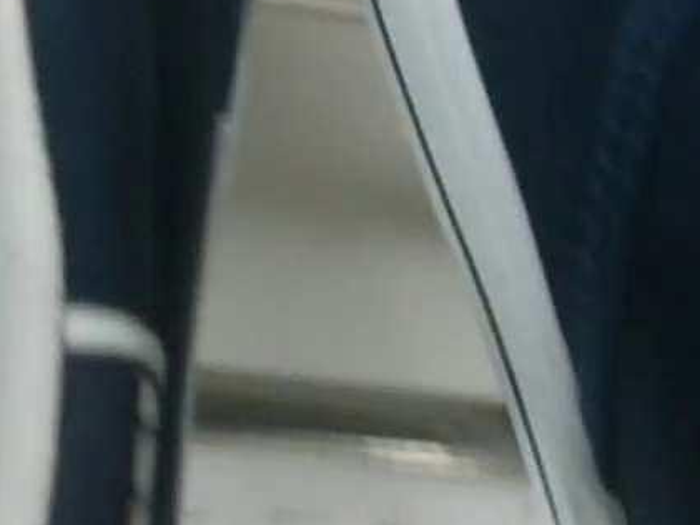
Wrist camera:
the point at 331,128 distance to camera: 27.0cm.
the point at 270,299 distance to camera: 25.3cm.
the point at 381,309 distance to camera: 26.0cm.
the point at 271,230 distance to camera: 26.0cm.
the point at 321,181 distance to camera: 26.7cm.
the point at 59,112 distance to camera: 11.8cm.
